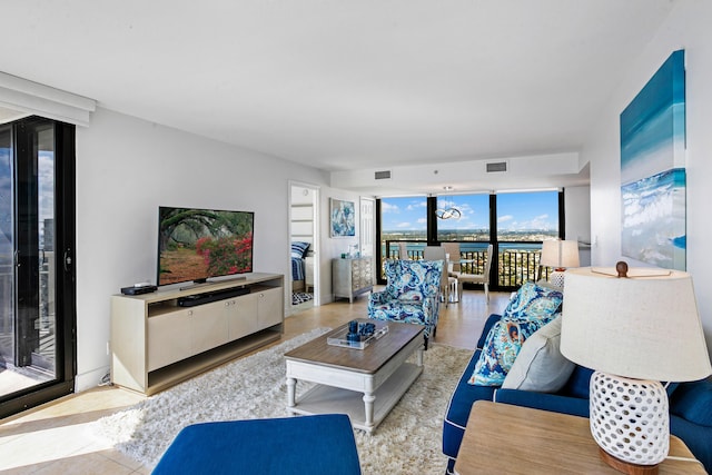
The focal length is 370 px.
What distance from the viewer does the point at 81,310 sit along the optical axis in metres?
3.03

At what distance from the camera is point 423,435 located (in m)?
2.28

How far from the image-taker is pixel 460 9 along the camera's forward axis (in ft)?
5.82

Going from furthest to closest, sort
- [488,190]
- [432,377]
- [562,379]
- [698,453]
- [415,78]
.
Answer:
[488,190]
[432,377]
[415,78]
[562,379]
[698,453]

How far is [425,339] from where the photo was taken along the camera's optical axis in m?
3.84

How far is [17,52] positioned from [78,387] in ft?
8.10

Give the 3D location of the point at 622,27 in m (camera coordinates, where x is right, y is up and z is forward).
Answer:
(1.41, 1.11, 1.94)

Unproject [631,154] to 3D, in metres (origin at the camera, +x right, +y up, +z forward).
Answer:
(1.66, 0.50, 2.22)

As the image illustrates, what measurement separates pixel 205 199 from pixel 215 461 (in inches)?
132

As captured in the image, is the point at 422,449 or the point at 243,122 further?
the point at 243,122

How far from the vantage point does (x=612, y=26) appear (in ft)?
6.35

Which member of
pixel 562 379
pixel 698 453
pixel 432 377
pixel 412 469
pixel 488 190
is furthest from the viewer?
pixel 488 190

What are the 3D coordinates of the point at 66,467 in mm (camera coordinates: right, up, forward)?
(-1610, -1279, 2043)

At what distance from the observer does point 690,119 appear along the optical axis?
4.98 ft

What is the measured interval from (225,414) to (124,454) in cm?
60

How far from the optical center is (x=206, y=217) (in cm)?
367

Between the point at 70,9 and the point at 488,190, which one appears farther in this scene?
the point at 488,190

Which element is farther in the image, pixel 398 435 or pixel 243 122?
pixel 243 122

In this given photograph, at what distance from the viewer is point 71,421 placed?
2.54 meters

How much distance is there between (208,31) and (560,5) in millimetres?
1770

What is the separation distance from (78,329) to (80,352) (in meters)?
0.19

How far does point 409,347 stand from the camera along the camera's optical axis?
115 inches

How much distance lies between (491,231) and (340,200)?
3237 millimetres
